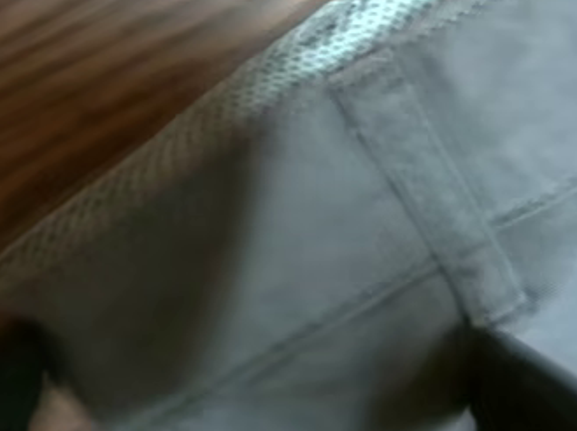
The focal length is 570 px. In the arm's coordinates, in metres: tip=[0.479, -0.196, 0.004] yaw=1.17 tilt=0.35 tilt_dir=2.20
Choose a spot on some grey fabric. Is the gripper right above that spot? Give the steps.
Grey fabric: pixel (534, 183)
Where the gripper would land: (255, 351)
Offset right in the image: about 0.044 m
Offset up in the image: about 0.029 m
Image right, in the arm's axes = (cos(yaw), sin(yaw)) = (cos(1.17), sin(1.17)) = (0.390, 0.921)
Image up, in the arm's axes = (-sin(yaw), cos(yaw)) = (-0.921, 0.390)
Move = offset right * image right + offset up * image up = 0.044 * (0.390, 0.921) + 0.029 * (-0.921, 0.390) = (-0.010, 0.052) m
Target = tip + move = (0.479, -0.196) + (-0.010, 0.052) = (0.469, -0.144) m
Distance to move = sqrt((-0.010)^2 + 0.052^2) = 0.053 m
Lined up (within 0.02 m)? 0.053 >= 0.02, so no
